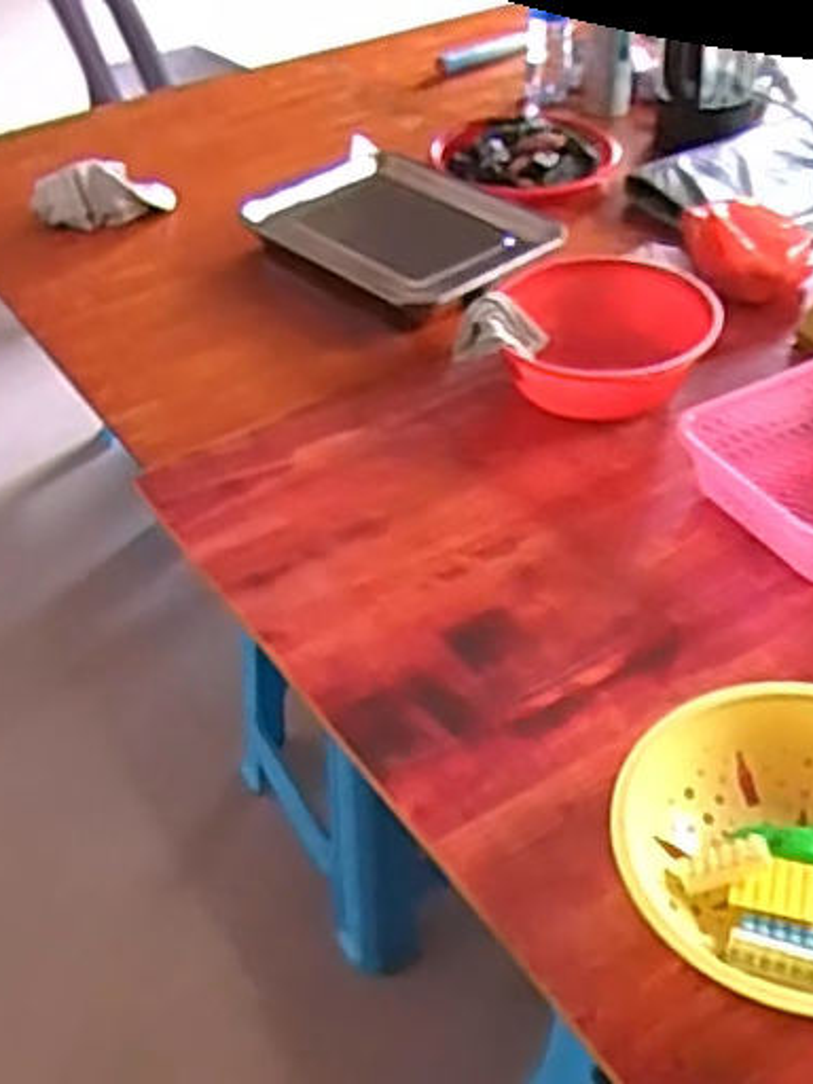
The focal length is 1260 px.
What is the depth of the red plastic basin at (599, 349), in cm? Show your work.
Opposite edges: (504, 350), (710, 349)
Physical size ≈ 21.4 cm
Apparent size = √((710 − 504)² + (350 − 349)²) = 206 px
Depth = focal length × physical size / apparent size = 1260 × 21.4 / 206 = 130.9 cm
